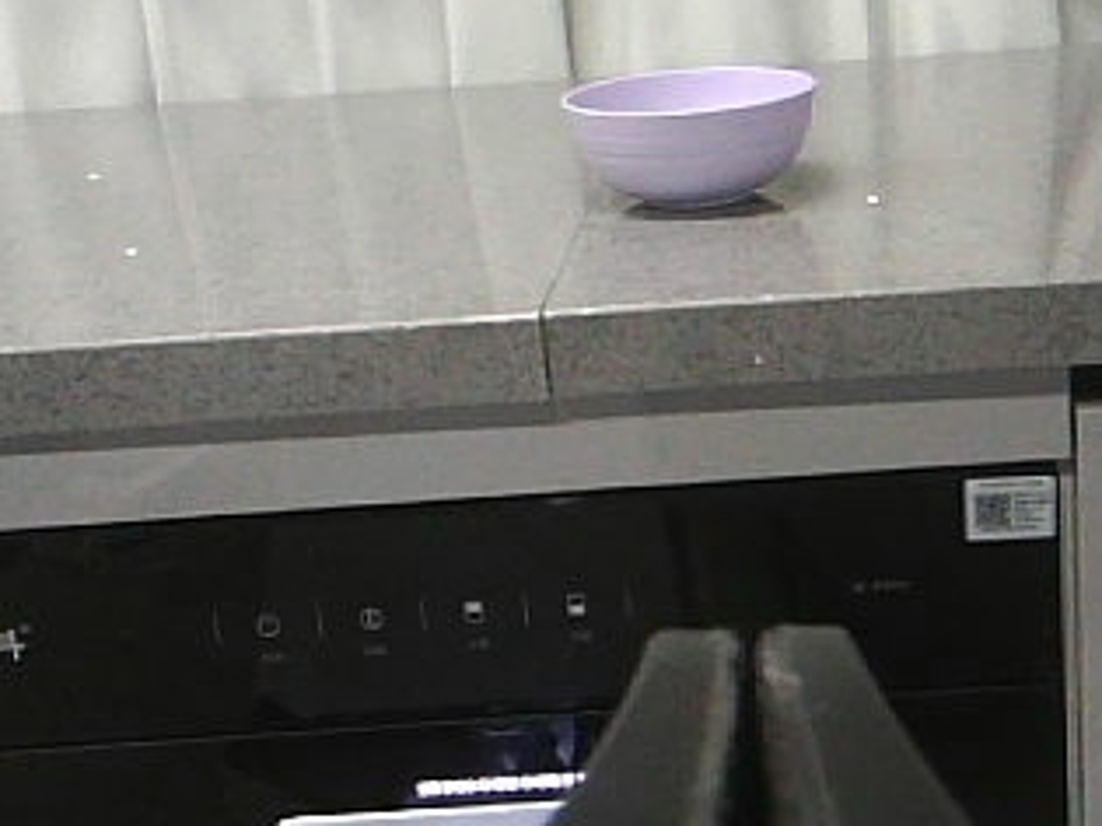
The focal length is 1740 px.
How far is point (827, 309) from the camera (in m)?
0.740
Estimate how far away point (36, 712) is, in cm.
82.1
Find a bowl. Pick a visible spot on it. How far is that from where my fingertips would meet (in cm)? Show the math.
Where the fingertips would meet: at (752, 756), depth ≈ 12.0 cm
Bowl: at (673, 134), depth ≈ 85.4 cm
Forward = object depth − fingertip depth = 85.4 − 12.0 = 73.4 cm
Right of the fingertips ≈ -3.8 cm
Down from the fingertips ≈ -12.2 cm
Total distance = √(forward² + right² + down²) = √(73.4² + (-3.8)² + (-12.2)²) = 74.5 cm
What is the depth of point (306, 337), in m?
0.746
